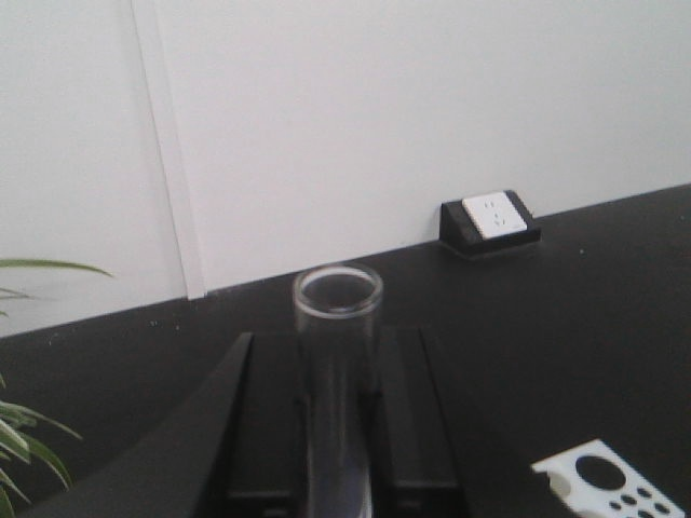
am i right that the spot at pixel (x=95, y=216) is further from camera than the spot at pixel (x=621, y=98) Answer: no
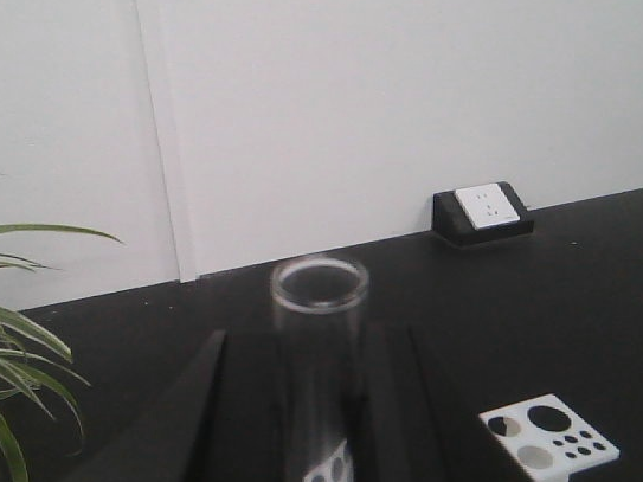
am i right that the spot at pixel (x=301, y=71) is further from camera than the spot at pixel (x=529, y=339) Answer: yes
